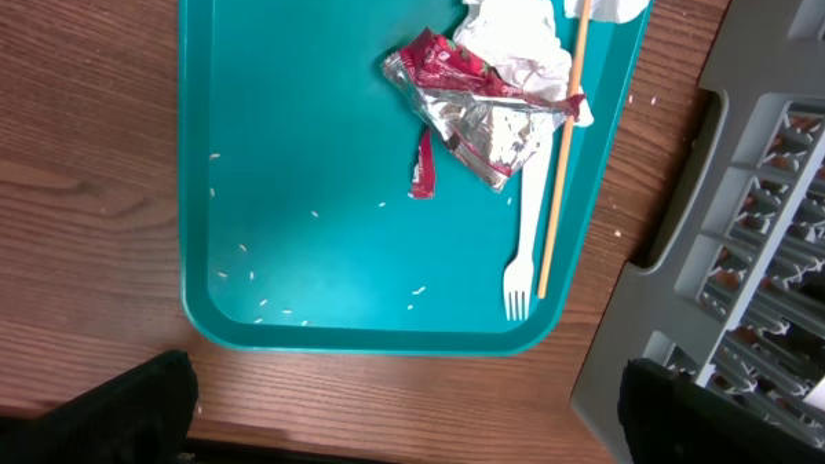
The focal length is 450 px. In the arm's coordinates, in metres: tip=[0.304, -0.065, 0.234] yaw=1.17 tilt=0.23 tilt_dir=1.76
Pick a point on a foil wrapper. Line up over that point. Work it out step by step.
Foil wrapper: pixel (492, 120)
Going straight down, the gripper lands at: (343, 157)
Error right in the picture ~ 0.096 m
Error up in the picture ~ 0.029 m
Picture right, in the arm's axes = (cos(yaw), sin(yaw)) = (cos(1.17), sin(1.17)) = (0.390, 0.921)
Picture up, in the arm's axes = (-sin(yaw), cos(yaw)) = (-0.921, 0.390)
Move = error right * picture right + error up * picture up = 0.096 * (0.390, 0.921) + 0.029 * (-0.921, 0.390) = (0.011, 0.100) m
Goal = tip + move = (0.304, -0.065) + (0.011, 0.100) = (0.315, 0.035) m
Distance to move = sqrt(0.011**2 + 0.100**2) = 0.101 m
Lined up before the move (within 0.02 m)? 0.101 >= 0.02, so no
